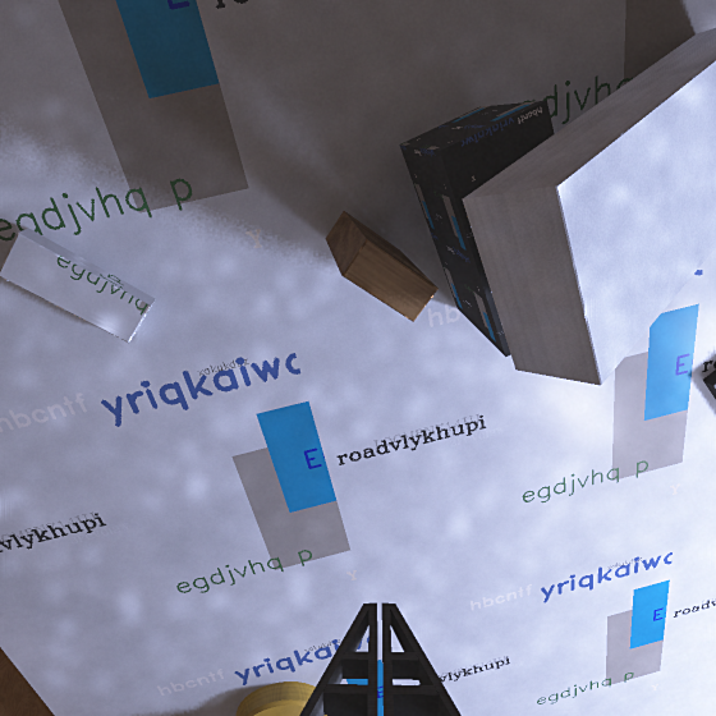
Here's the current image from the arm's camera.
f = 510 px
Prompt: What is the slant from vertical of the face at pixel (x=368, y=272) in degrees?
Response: 90

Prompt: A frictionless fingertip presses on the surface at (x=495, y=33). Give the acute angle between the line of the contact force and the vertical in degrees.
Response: 0

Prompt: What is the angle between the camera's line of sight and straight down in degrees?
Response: 26

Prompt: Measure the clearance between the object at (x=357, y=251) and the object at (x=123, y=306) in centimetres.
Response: 11.1

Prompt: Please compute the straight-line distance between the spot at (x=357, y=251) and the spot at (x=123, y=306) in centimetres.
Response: 15.3

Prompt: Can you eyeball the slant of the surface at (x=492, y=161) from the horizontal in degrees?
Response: 0

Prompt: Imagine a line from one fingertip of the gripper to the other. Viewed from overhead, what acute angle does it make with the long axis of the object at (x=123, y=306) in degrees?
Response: 37

